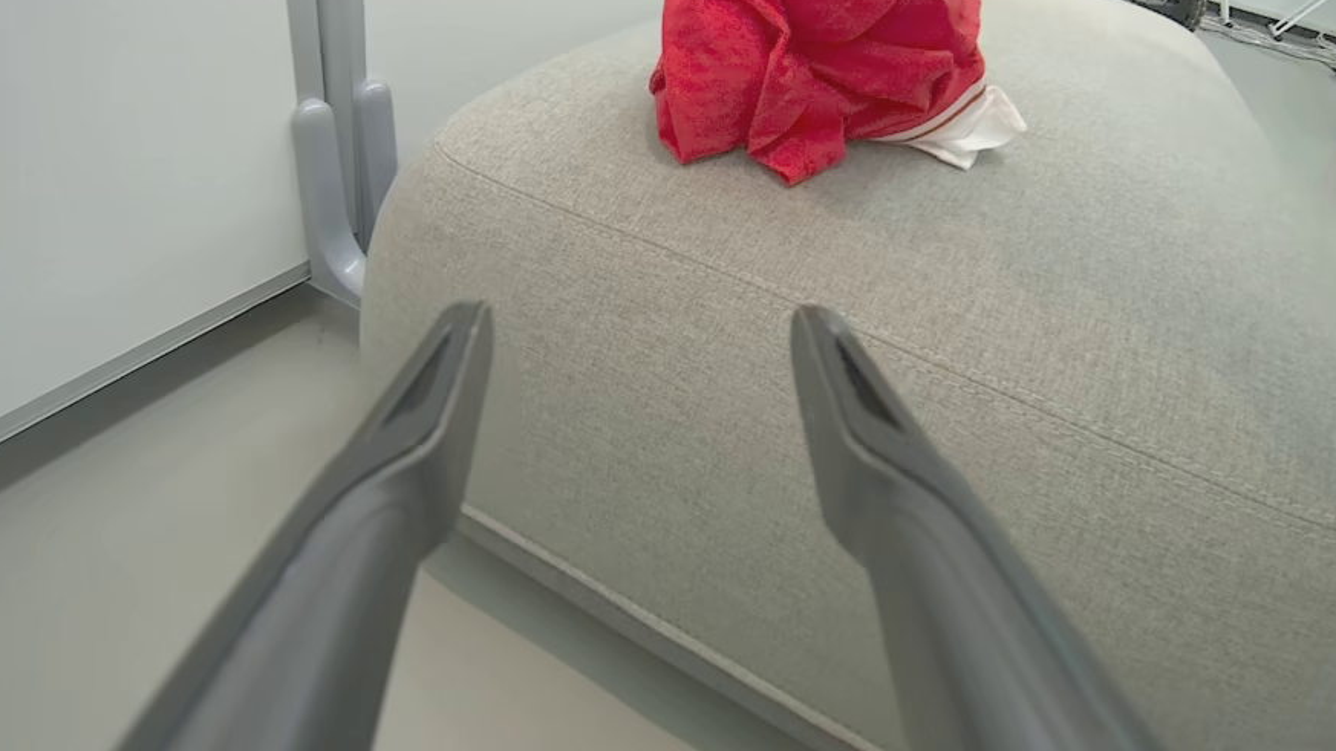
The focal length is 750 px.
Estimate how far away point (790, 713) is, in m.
0.420
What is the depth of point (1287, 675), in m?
0.277
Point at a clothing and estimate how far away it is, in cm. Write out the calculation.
Pixel: (819, 29)
Opposite edges: (654, 70), (977, 38)
Apparent size = sqrt((977 - 654)^2 + (70 - 38)^2) = 325 px
Physical size: about 15.8 cm
Depth = focal length * physical size / apparent size = 750 * 15.8 / 325 = 36.5 cm
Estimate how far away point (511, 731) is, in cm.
47.6
